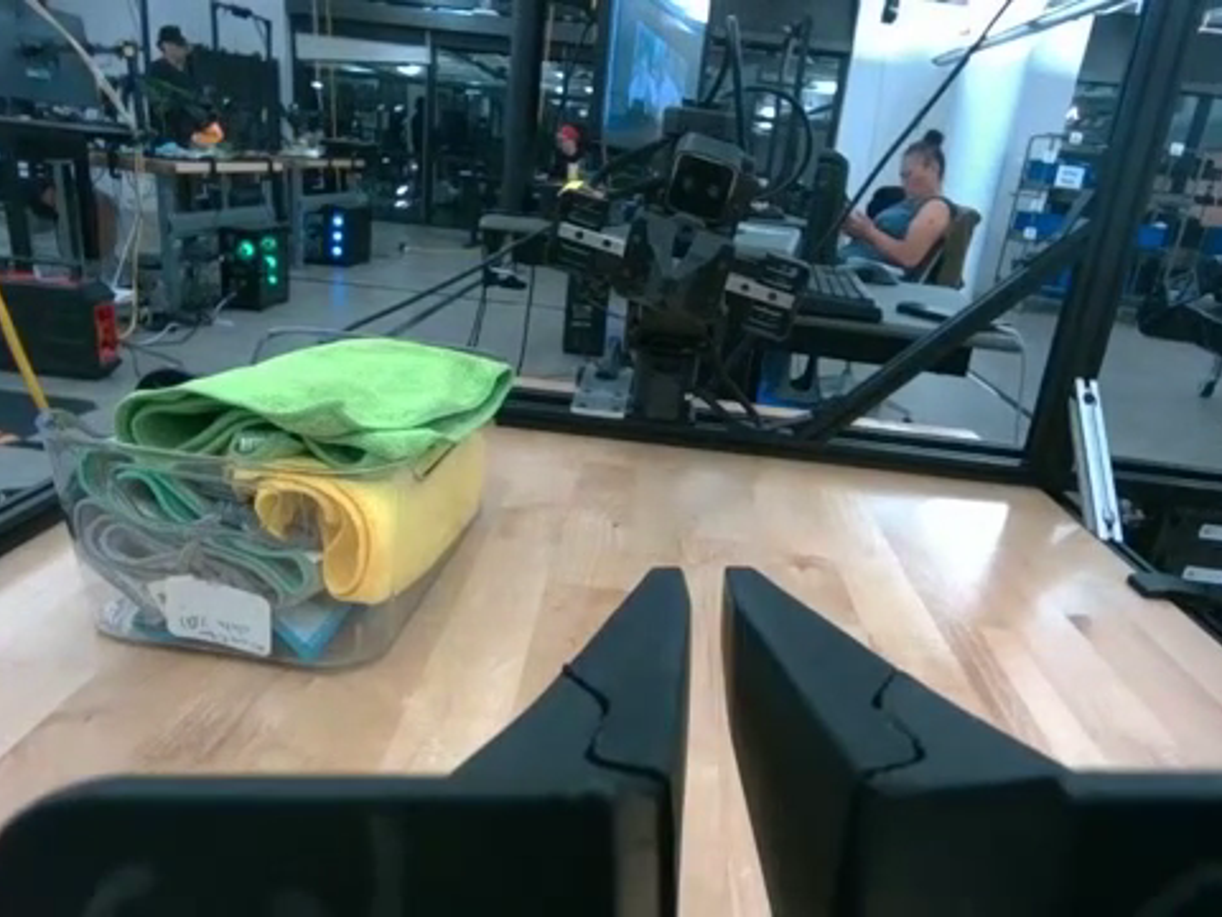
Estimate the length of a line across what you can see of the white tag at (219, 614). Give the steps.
Physical size ≈ 5.4 cm
Opposite edges: (156, 600), (268, 625)
Size in pixels = √((268 - 156)² + (625 - 600)²) = 115 px
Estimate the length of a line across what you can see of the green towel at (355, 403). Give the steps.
Physical size ≈ 20.0 cm
Opposite edges: (123, 403), (500, 403)
Size in pixels = 500 - 123 = 377 px
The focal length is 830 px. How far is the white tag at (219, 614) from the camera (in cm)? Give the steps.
Distance from the camera = focal length · physical size / size in pixels = 830 · 5.4 / 115 = 39.0 cm
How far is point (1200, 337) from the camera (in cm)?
85.0
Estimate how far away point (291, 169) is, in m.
4.093
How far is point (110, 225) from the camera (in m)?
3.628
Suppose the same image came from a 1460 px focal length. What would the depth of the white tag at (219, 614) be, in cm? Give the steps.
Distance from the camera = focal length · physical size / size in pixels = 1460 · 5.4 / 115 = 68.6 cm
